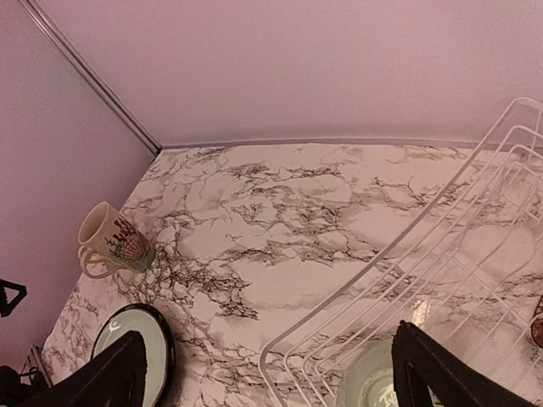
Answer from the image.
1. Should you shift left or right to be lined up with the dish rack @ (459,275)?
right
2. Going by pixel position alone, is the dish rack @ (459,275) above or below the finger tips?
above
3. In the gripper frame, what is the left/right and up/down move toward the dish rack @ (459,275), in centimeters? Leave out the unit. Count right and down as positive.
22, 11
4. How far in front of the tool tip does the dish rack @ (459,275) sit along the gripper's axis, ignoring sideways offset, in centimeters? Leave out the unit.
15
